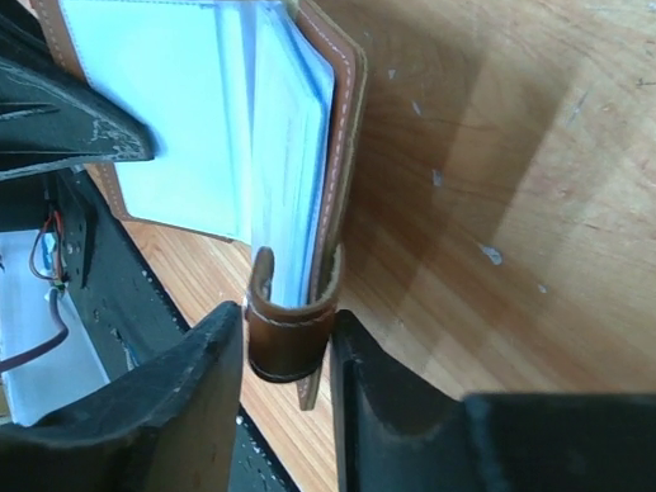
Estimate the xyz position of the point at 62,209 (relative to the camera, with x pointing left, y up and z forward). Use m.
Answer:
(0.218, 0.030, 0.436)

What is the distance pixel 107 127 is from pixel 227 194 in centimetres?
5.0

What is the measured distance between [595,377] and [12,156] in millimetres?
213

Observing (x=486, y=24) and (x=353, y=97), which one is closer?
(x=353, y=97)

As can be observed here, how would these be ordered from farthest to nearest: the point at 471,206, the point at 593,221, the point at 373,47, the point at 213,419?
the point at 373,47
the point at 471,206
the point at 593,221
the point at 213,419

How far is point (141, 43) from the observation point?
0.173 metres

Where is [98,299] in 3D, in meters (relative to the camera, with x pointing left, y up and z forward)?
(0.173, -0.041, 0.402)

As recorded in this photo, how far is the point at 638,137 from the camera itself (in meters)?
0.112

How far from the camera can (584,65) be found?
0.390 ft

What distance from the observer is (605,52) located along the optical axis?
4.53 inches

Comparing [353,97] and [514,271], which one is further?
[514,271]

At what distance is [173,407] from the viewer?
0.077 m

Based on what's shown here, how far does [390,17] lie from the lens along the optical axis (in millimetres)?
159

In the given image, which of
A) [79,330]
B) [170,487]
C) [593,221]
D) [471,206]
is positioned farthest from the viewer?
[79,330]

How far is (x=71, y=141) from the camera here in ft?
0.656

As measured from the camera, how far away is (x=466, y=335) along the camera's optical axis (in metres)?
0.151

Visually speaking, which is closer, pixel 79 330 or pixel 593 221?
pixel 593 221

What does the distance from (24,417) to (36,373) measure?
16.2 cm

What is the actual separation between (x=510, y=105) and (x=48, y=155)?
0.168 metres

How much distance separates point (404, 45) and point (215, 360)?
4.15 inches

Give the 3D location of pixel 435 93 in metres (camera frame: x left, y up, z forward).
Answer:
(-0.029, 0.042, 0.149)

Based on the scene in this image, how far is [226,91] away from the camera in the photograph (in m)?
0.179

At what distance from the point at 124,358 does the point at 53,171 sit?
17.7cm
